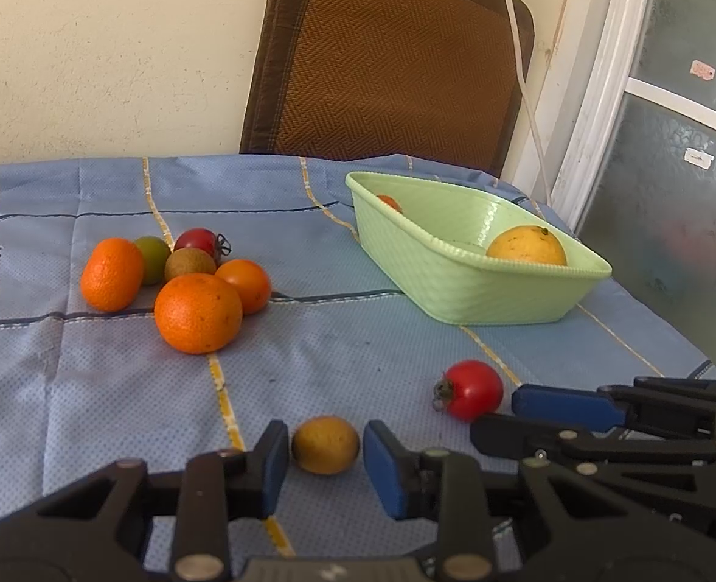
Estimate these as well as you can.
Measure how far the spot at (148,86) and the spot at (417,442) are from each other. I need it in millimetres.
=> 396 mm.
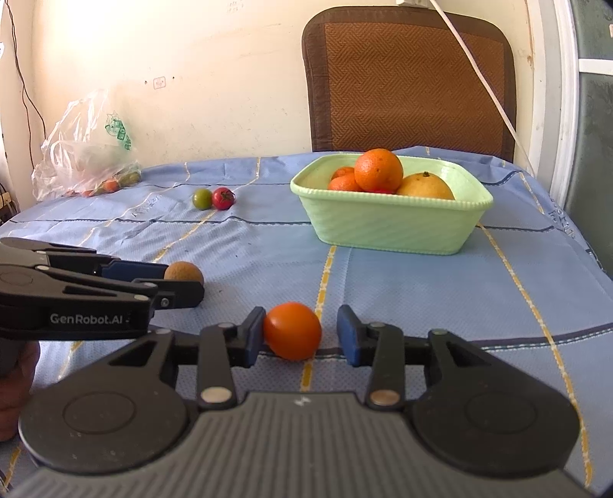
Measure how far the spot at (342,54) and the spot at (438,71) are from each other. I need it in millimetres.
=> 162 mm.
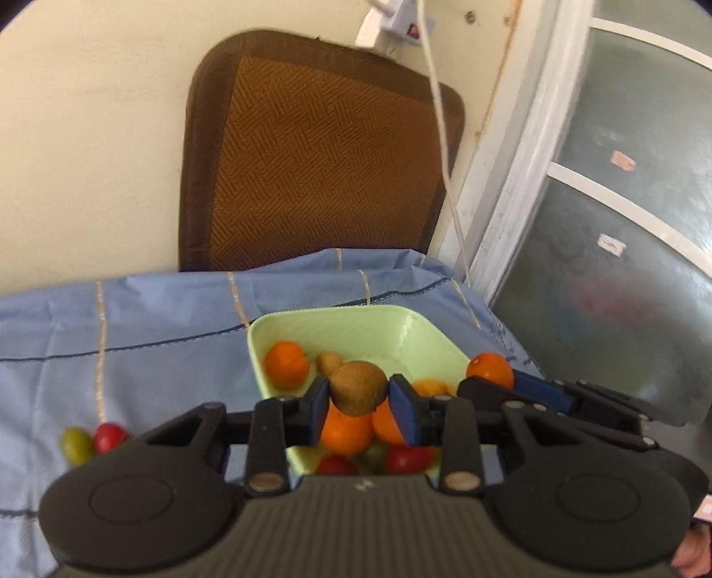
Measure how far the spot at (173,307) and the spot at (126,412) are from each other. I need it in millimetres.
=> 143 mm.
